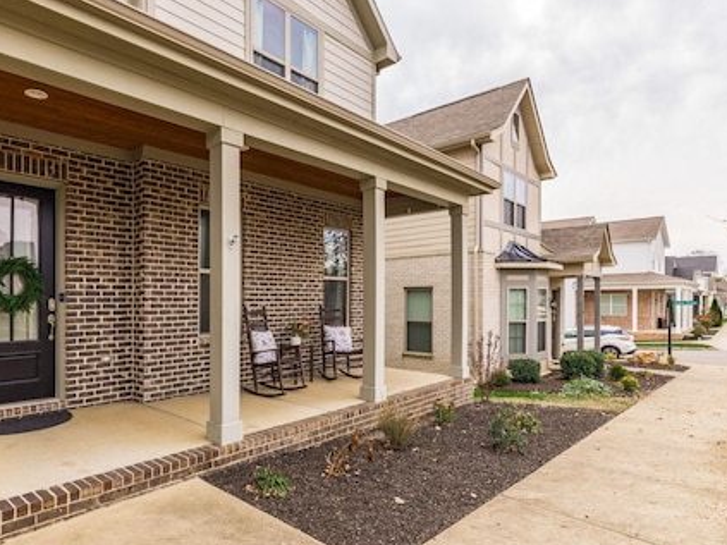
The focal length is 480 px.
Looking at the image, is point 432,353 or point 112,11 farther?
point 432,353

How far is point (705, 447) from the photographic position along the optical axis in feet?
19.1

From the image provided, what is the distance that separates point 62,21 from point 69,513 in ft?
10.3

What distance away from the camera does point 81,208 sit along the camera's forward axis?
495 centimetres

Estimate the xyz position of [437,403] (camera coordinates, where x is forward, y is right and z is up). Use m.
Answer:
(6.64, 0.97, -1.79)

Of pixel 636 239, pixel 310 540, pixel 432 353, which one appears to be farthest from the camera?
pixel 636 239

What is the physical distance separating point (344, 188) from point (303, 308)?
78.5 inches

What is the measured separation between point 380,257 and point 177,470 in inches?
130

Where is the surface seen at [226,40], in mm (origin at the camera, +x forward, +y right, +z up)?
(6253, -1803, 2977)

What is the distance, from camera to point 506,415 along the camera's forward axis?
568cm

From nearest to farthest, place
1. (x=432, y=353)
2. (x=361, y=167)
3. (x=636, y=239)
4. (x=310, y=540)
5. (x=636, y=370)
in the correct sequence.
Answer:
(x=310, y=540), (x=361, y=167), (x=432, y=353), (x=636, y=370), (x=636, y=239)

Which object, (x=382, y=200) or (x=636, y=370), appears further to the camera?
(x=636, y=370)

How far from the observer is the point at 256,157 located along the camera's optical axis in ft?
19.9

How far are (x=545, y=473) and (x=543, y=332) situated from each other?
8.39 metres

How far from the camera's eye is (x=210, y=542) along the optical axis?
2739mm

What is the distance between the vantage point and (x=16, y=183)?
456 centimetres

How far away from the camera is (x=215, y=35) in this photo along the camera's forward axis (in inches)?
241

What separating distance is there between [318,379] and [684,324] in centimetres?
2988

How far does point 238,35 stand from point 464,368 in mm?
5779

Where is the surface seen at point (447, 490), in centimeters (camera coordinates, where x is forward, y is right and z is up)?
(397, 67, -180)

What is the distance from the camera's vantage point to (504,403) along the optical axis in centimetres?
806

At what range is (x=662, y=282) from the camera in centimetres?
2556

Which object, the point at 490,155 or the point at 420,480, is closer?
the point at 420,480
